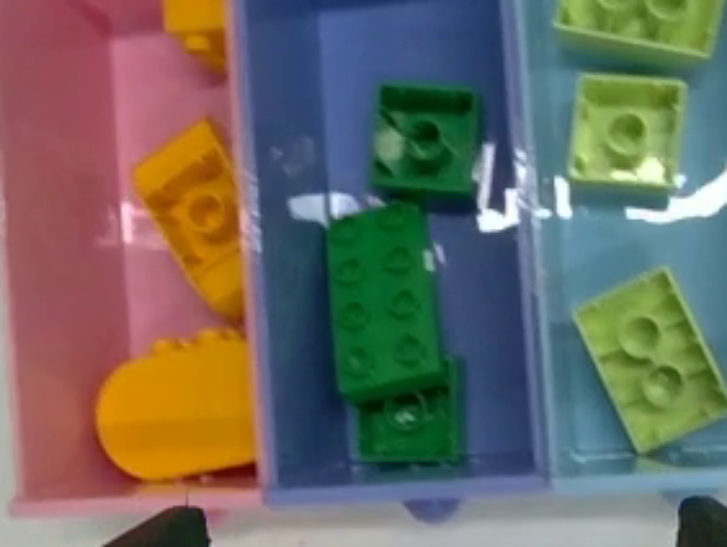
* **distance between the surface at x=576, y=318 and the surface at x=241, y=11:** 12.6 cm
* **the surface at x=576, y=318 distance from lens:** 29.8 cm
* **lens-to-surface at x=687, y=455 distance:** 28.6 cm
* **camera range to the surface at x=241, y=11:** 28.5 cm
* **viewer distance to the surface at x=694, y=135:** 31.7 cm
* **distance camera to the surface at x=9, y=545:** 36.7 cm
